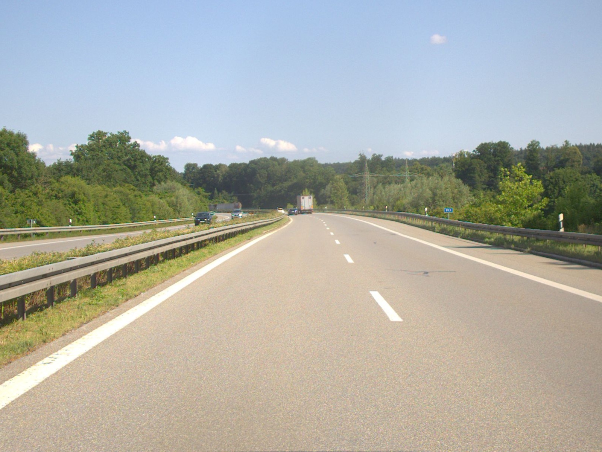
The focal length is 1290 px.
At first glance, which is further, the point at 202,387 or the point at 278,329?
the point at 278,329

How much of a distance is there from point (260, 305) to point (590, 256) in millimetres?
17457

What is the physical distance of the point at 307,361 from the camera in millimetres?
12765

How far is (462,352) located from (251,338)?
2598 millimetres

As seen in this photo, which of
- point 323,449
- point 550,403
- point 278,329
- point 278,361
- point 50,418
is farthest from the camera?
point 278,329

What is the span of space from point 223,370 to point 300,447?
3825 millimetres

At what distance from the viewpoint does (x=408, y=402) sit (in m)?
10.1

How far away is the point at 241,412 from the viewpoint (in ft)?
31.5

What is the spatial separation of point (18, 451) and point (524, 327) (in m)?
9.56

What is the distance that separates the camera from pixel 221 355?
43.4ft

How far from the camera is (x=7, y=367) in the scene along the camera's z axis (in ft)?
39.4

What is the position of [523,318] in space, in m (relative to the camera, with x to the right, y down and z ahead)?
(3.08, 1.27, 17.84)

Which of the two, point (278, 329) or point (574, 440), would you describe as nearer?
point (574, 440)

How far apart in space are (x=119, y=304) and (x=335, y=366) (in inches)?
301

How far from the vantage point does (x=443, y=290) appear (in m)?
23.4

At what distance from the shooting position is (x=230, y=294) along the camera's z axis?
72.0ft

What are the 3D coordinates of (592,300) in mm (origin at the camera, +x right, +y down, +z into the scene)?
(4771, 1202, 21082)

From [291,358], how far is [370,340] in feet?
6.56

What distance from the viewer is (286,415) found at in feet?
31.0

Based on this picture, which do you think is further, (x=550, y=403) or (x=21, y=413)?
(x=550, y=403)

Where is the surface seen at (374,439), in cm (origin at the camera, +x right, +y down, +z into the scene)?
(48, 139, 845)

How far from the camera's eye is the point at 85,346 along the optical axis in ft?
45.7

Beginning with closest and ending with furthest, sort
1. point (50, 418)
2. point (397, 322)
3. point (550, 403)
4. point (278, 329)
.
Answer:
point (50, 418)
point (550, 403)
point (278, 329)
point (397, 322)
